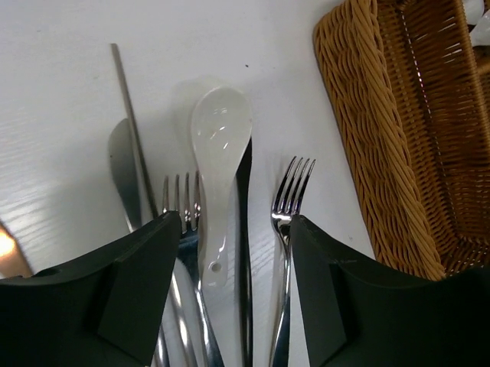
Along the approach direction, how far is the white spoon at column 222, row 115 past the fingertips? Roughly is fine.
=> 79 millimetres.
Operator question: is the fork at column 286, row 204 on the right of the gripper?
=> Yes.
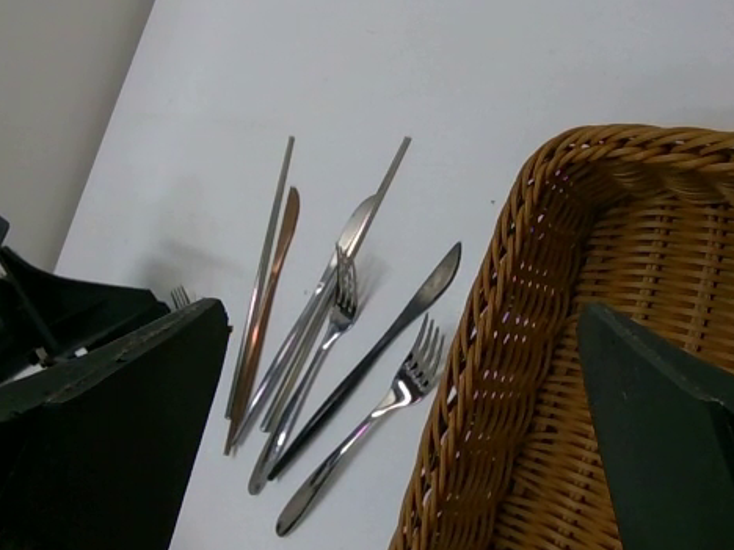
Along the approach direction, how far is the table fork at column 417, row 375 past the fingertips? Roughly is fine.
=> 91 millimetres.
